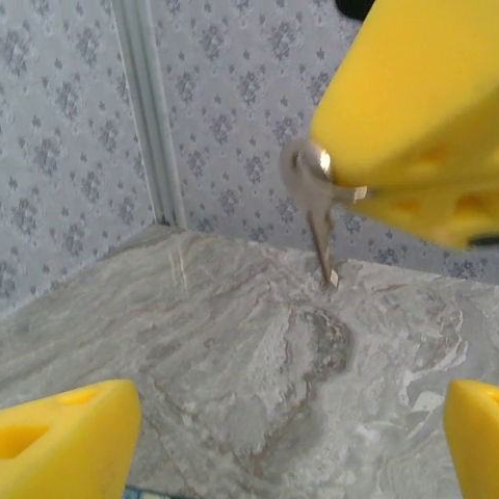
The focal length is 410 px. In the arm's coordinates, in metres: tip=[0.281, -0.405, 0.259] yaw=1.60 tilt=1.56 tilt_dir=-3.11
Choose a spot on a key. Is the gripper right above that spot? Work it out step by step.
Key: at (320, 225)
Spot straight below the gripper: (290, 403)
Error right in the image: about 0.007 m
Error up in the image: about 0.002 m
Image right, in the arm's axes = (cos(yaw), sin(yaw)) = (cos(1.60), sin(1.60)) = (-0.029, 1.000)
Image up, in the arm's axes = (-sin(yaw), cos(yaw)) = (-1.000, -0.029)
Move = error right * image right + error up * image up = 0.007 * (-0.029, 1.000) + 0.002 * (-1.000, -0.029) = (-0.002, 0.007) m
Target = tip + move = (0.281, -0.405) + (-0.002, 0.007) = (0.279, -0.398) m
Length of the move = sqrt((-0.002)^2 + 0.007^2) = 0.007 m
Lined up (within 0.02 m)? 0.007 < 0.02, so yes
